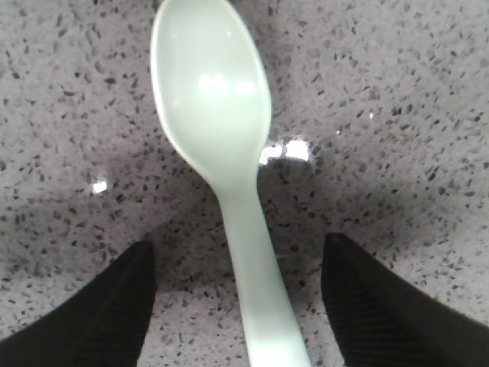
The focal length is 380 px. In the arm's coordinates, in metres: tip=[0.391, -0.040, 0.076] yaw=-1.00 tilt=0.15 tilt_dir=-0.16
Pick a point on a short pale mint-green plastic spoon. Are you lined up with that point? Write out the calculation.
Short pale mint-green plastic spoon: pixel (211, 89)
Where the gripper would land: (233, 253)
Gap right in the image ≈ -0.007 m
Gap up in the image ≈ 0.053 m
Image right, in the arm's axes = (cos(yaw), sin(yaw)) = (cos(-1.00), sin(-1.00)) = (0.540, -0.841)
Image up, in the arm's axes = (-sin(yaw), cos(yaw)) = (0.841, 0.540)
Move = gap right · image right + gap up · image up = -0.007 · (0.540, -0.841) + 0.053 · (0.841, 0.540) = (0.041, 0.035) m
New position = tip + move = (0.391, -0.040) + (0.041, 0.035) = (0.432, -0.005) m
Distance to move = √(0.041² + 0.035²) = 0.054 m
Lined up (within 0.02 m)? 0.054 ≥ 0.02, so no
